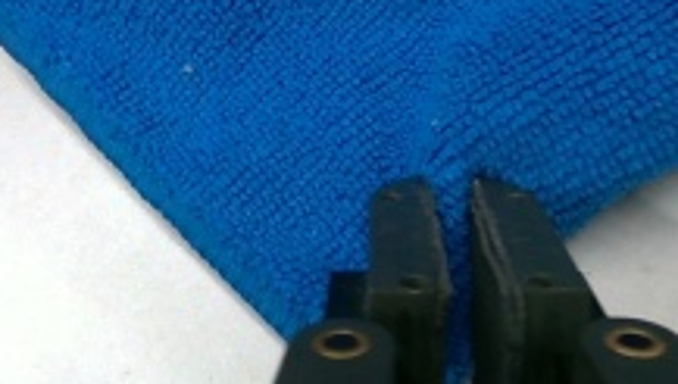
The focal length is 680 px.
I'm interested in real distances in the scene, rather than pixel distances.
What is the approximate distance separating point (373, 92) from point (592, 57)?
0.123 ft

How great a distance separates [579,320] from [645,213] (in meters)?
0.03

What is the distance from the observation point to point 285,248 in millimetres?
110

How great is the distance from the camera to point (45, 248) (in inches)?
5.93

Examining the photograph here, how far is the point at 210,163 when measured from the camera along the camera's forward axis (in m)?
0.13

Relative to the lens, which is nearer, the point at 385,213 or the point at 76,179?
the point at 385,213

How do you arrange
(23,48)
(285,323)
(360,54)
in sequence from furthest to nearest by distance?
(23,48) > (360,54) > (285,323)

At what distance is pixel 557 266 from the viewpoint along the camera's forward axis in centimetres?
7.3

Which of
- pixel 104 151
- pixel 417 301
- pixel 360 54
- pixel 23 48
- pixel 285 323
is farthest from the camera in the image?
pixel 23 48

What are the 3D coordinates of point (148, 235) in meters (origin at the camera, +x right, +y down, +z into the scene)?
(-0.038, 0.009, 0.139)

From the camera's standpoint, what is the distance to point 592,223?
0.308 feet

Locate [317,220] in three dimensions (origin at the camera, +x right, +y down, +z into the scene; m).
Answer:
(-0.003, 0.005, 0.110)

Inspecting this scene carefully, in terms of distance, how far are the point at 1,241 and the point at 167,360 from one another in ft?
0.18

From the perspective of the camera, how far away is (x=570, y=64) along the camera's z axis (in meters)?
0.10

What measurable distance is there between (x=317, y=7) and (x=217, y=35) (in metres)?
0.02

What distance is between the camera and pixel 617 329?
0.07 metres

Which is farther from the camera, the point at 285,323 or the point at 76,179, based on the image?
the point at 76,179

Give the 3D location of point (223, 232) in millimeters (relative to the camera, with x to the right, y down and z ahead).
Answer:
(-19, 7, 118)

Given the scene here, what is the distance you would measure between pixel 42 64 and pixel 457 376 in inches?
4.87

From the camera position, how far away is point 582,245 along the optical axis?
0.09 metres

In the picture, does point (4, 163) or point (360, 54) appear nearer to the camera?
point (360, 54)

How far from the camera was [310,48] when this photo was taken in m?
0.13

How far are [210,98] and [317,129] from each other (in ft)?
0.09
